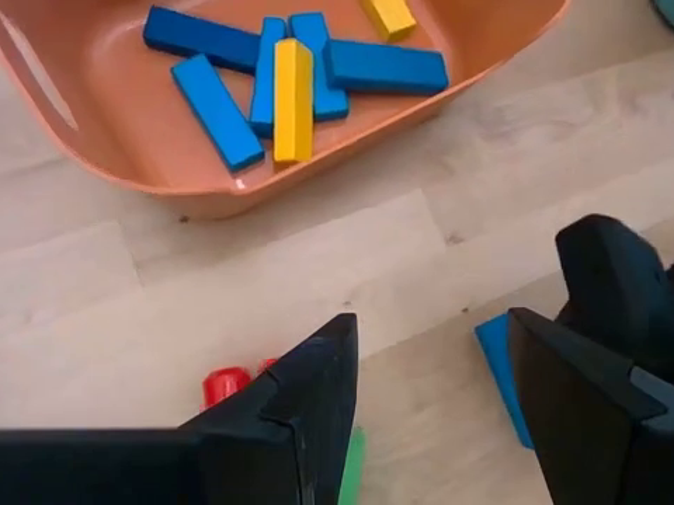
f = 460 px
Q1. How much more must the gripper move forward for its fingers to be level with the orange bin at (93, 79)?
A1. 0.201 meters

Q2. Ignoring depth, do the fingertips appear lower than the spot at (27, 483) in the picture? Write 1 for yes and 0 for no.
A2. 0

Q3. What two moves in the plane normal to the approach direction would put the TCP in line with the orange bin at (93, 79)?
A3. Left: 0.190 meters / up: 0.064 meters

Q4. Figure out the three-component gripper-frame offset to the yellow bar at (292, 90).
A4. Left: 0.067 meters / up: 0.056 meters / forward: 0.202 meters

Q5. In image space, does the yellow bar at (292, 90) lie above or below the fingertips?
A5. Above

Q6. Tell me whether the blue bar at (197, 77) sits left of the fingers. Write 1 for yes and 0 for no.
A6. 1

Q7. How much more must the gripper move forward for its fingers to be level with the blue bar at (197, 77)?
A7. 0.209 meters

